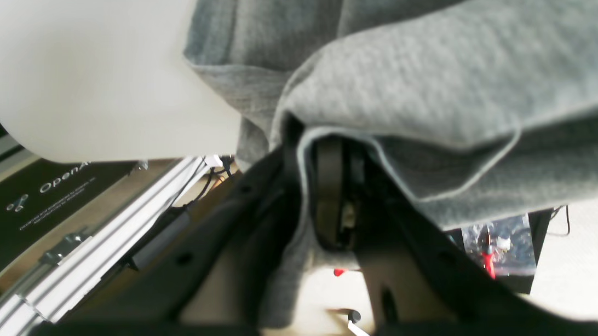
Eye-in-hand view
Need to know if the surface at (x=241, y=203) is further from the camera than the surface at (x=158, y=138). no
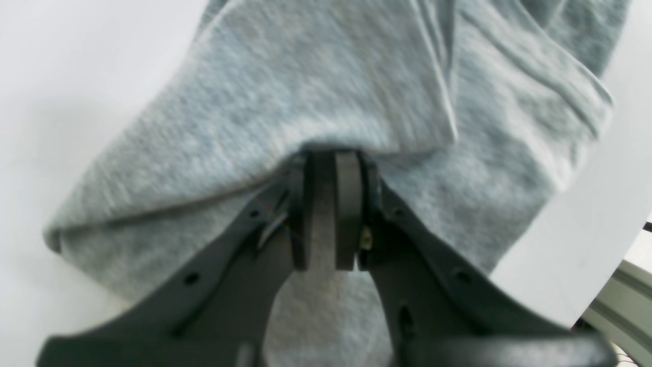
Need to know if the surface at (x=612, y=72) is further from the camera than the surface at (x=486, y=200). yes
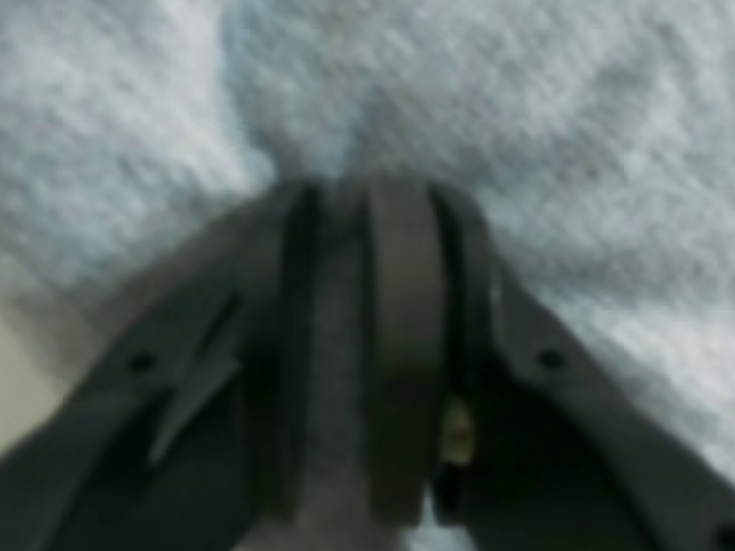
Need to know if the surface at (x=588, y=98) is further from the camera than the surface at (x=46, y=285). yes
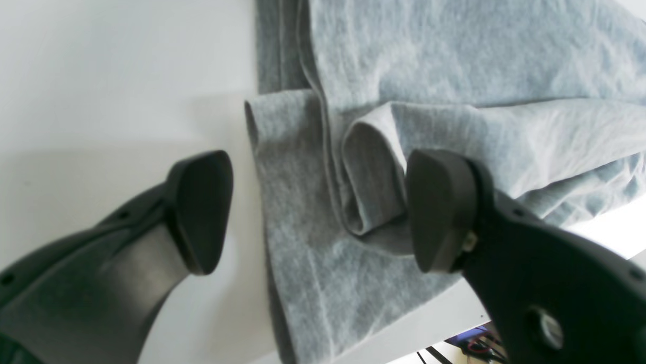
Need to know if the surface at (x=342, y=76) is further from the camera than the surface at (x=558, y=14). no
